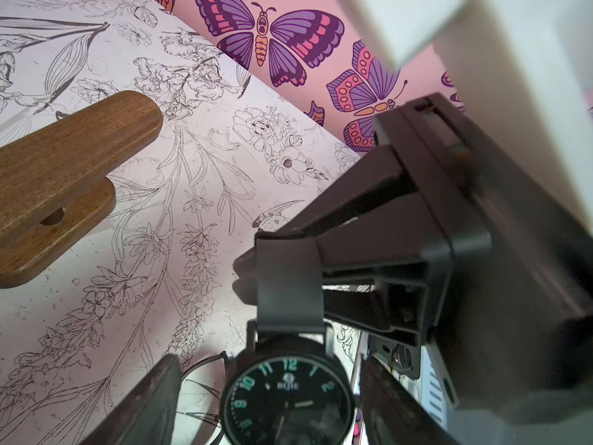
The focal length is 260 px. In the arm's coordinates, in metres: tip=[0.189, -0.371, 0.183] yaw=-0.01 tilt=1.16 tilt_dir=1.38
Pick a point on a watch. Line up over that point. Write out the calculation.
Watch: at (288, 406)
Going straight down, the gripper lands at: (272, 369)
Gap right in the image ≈ -0.001 m
Gap up in the image ≈ -0.011 m
Image right, in the arm's axes = (cos(yaw), sin(yaw)) = (cos(-0.01), sin(-0.01)) = (1.000, -0.010)
Image up, in the arm's axes = (-sin(yaw), cos(yaw)) = (0.010, 1.000)
Move = gap right × image right + gap up × image up = -0.001 × (1.000, -0.010) + (-0.011) × (0.010, 1.000) = (-0.001, -0.011) m
Target = tip + move = (0.189, -0.371) + (-0.001, -0.011) = (0.188, -0.382) m
Distance to move = √((-0.001)² + (-0.011)²) = 0.011 m
Lined up before the move (within 0.02 m)? 0.011 < 0.02, so yes
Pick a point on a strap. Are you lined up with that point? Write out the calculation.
Strap: at (288, 259)
Going straight down, the gripper lands at: (272, 369)
Gap right in the image ≈ -0.006 m (measured parallel to the ground, though from here the point appears right of the landing spot)
Gap up in the image ≈ 0.026 m
Image right, in the arm's axes = (cos(yaw), sin(yaw)) = (cos(-0.01), sin(-0.01)) = (1.000, -0.010)
Image up, in the arm's axes = (-sin(yaw), cos(yaw)) = (0.010, 1.000)
Move = gap right × image right + gap up × image up = -0.006 × (1.000, -0.010) + 0.026 × (0.010, 1.000) = (-0.006, 0.026) m
Target = tip + move = (0.189, -0.371) + (-0.006, 0.026) = (0.183, -0.345) m
Distance to move = √((-0.006)² + 0.026²) = 0.027 m
Lined up (within 0.02 m)? 0.027 ≥ 0.02, so no
